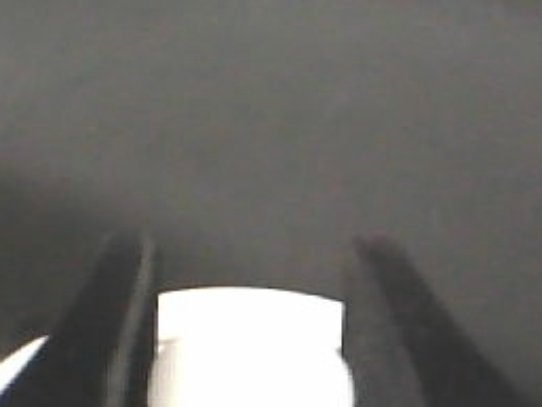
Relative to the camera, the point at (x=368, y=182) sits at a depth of 44.2 cm.
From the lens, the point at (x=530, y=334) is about 37.1 cm away.
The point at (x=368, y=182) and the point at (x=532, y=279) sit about 8.2 cm from each other.
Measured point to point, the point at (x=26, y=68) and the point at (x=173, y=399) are 45.5 cm apart.
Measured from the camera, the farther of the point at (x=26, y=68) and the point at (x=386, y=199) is the point at (x=26, y=68).
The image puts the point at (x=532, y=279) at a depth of 39.3 cm.
